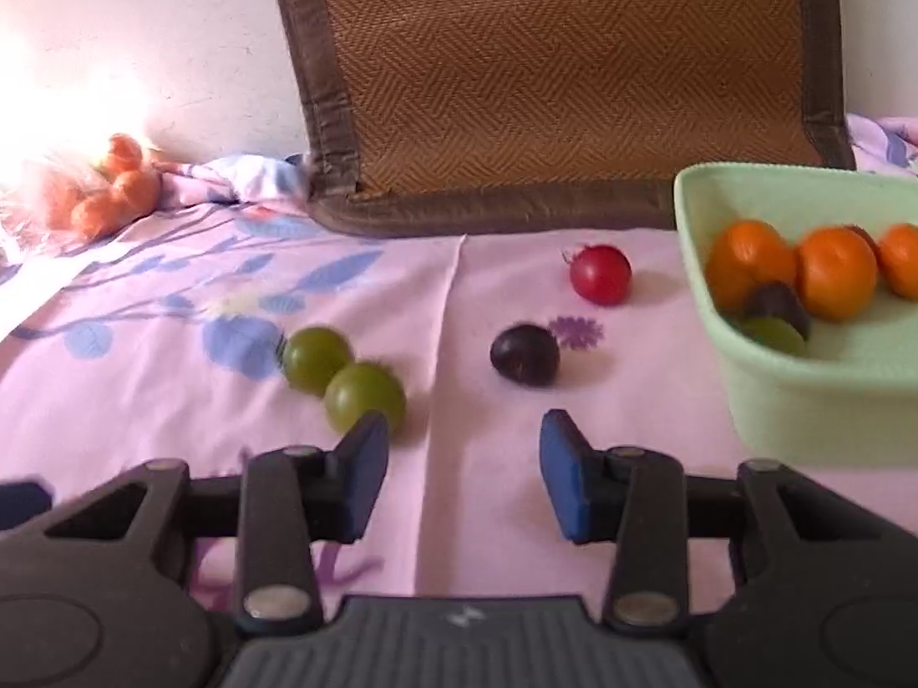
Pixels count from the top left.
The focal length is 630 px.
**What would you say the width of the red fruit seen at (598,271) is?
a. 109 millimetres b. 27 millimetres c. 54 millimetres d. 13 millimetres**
b

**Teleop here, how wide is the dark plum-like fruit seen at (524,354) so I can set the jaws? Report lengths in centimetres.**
2.5 centimetres

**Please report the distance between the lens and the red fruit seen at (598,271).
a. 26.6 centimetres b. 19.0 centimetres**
a

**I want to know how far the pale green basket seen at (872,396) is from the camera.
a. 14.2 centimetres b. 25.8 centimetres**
a

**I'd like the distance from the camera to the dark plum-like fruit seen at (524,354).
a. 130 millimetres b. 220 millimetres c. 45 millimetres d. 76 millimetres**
b

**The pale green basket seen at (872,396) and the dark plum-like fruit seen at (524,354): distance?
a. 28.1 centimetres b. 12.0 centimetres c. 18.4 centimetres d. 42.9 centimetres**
b

